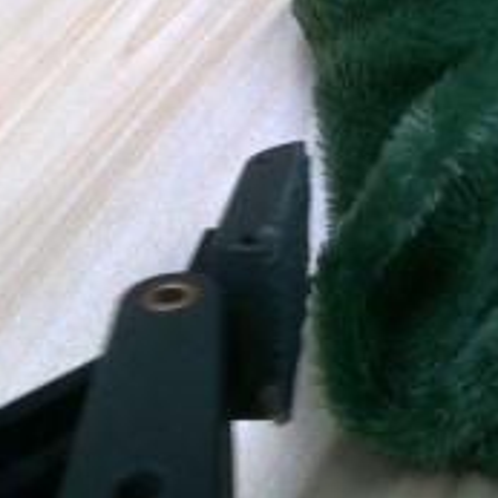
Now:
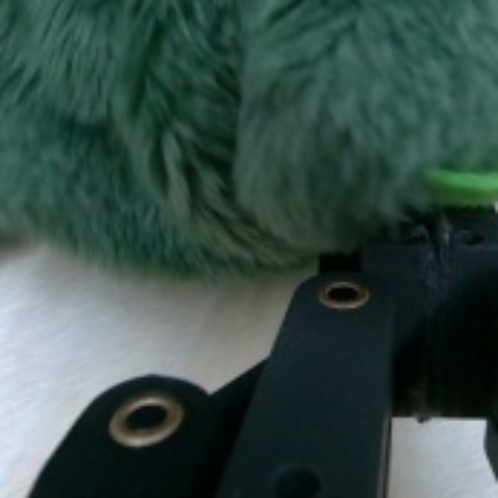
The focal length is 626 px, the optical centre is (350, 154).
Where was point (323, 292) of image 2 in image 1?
on the gripper
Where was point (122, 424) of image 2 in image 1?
on the gripper
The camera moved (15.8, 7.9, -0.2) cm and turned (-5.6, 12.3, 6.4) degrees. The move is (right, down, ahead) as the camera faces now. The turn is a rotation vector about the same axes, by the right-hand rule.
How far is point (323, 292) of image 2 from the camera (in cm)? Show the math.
Match in image 1: it moves with the camera, so can't triangulate
Depth ≈ 7.1 cm
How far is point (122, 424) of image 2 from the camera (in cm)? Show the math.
Match in image 1: it moves with the camera, so can't triangulate
Depth ≈ 5.6 cm
